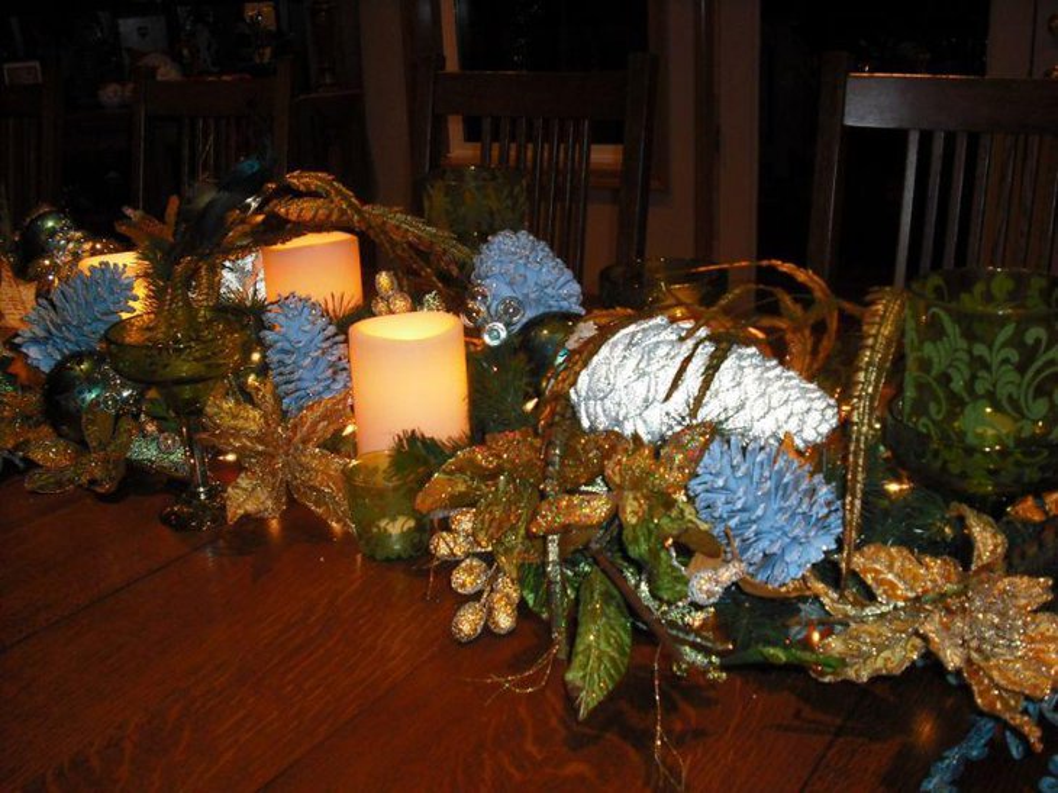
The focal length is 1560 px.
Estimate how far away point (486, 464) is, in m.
0.931
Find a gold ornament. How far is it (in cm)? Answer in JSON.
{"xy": [952, 624], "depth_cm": 81.0}
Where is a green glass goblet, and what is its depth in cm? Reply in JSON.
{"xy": [183, 387], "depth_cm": 107.0}
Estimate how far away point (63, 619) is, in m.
0.978
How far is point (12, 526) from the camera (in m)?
1.118
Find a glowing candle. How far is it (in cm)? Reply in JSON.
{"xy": [407, 377], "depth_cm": 105.4}
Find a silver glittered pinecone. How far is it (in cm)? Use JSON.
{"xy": [726, 400], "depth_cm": 90.8}
